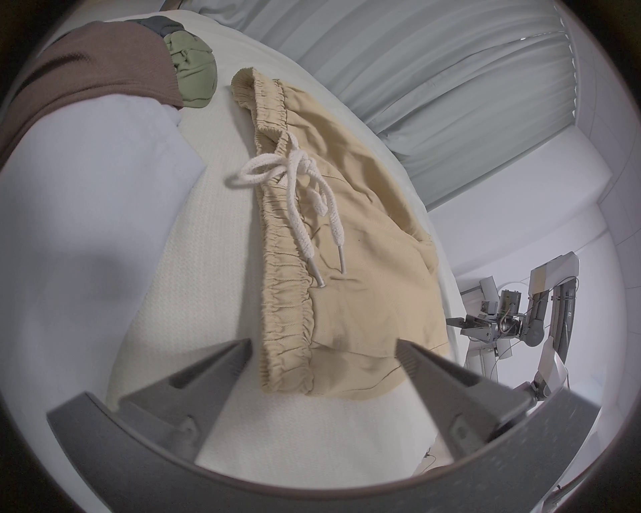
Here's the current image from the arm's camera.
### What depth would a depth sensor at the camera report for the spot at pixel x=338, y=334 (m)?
0.110

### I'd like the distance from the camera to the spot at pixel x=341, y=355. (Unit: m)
0.104

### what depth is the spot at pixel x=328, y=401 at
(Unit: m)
0.092

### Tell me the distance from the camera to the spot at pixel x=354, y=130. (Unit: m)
0.522

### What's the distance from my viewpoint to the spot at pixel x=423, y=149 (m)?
1.184

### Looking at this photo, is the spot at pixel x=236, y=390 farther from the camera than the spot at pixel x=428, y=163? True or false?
False

